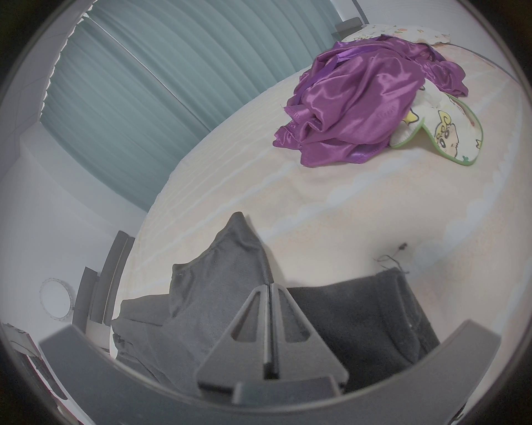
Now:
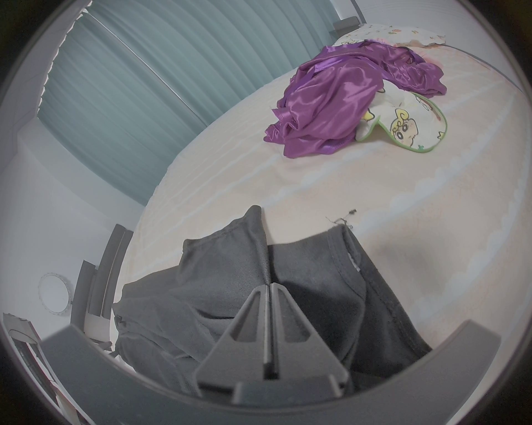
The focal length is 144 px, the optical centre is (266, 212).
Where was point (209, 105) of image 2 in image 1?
[212, 110]
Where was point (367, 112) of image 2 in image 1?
[410, 112]
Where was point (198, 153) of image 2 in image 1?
[200, 160]
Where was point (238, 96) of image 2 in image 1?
[241, 101]
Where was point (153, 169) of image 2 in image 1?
[156, 175]
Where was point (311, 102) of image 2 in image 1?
[337, 96]
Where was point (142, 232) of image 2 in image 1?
[141, 244]
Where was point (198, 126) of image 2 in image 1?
[201, 131]
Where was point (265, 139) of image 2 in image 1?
[275, 143]
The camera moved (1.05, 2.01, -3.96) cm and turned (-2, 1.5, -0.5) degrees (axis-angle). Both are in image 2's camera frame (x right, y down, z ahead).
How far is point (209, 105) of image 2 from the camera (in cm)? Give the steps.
Same point in image 1: (212, 110)
Lens distortion: too large to triangulate
Estimated depth ~ 110.8 cm
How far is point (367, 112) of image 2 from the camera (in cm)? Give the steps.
Same point in image 1: (410, 112)
Lens distortion: too large to triangulate
Estimated depth ~ 10.7 cm
